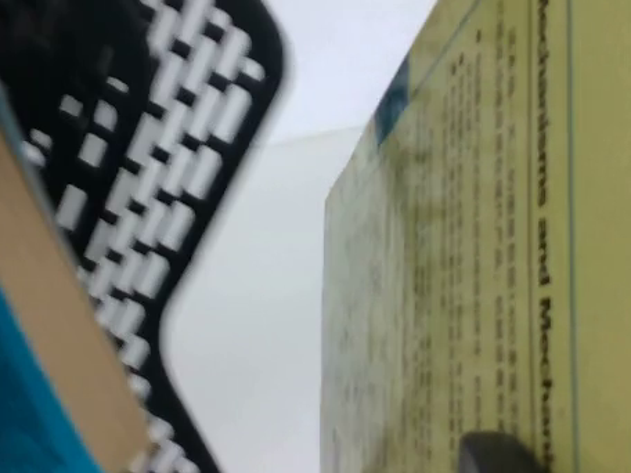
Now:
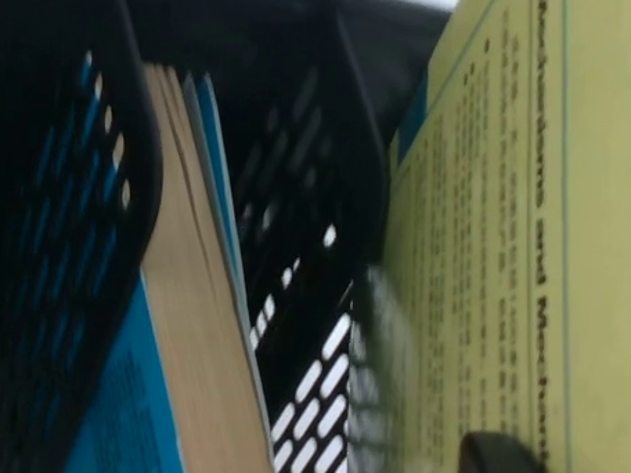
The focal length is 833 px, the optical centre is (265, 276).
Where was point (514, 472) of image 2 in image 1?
on the gripper
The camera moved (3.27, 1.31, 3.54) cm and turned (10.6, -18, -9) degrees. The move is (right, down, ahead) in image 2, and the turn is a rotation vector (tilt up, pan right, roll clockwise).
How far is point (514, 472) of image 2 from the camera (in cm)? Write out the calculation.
Match in image 1: it moves with the camera, so can't triangulate
Depth by eye ≈ 9.6 cm
